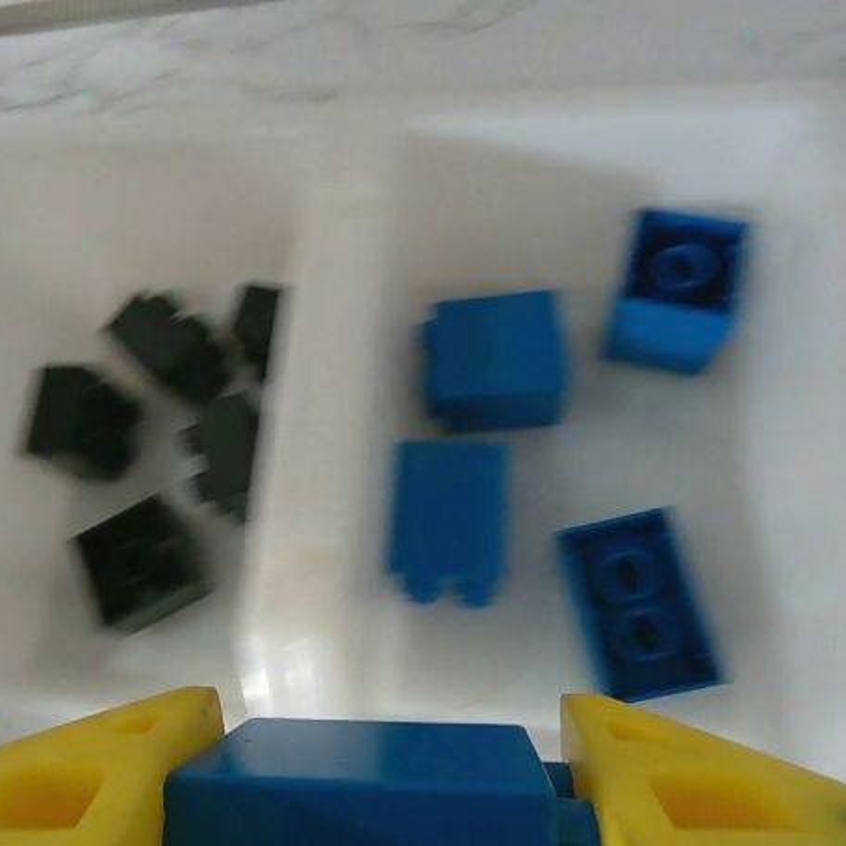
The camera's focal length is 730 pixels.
In a mirror-image copy of this picture, where would the blue lego located at 648,639 be relative to the blue brick located at 310,806: left or right?
left
If the two objects switched spots, which would shift right in the camera's view, the blue lego located at 648,639 or the blue brick located at 310,806?
the blue brick
